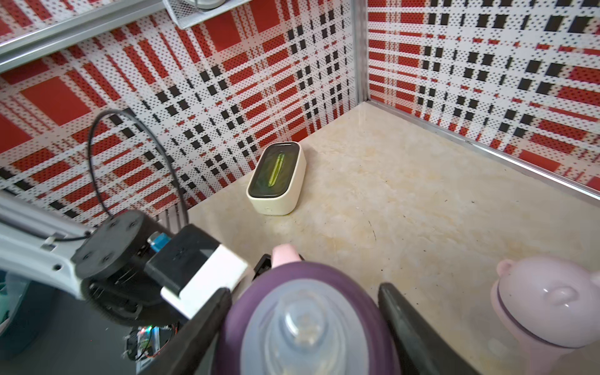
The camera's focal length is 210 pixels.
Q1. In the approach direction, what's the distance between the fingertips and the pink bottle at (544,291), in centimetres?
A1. 6.6 cm.

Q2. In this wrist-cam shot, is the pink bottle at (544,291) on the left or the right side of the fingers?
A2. Right.

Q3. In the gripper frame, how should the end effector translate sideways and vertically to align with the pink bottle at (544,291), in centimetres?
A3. 21.4 cm right, 7.4 cm down.

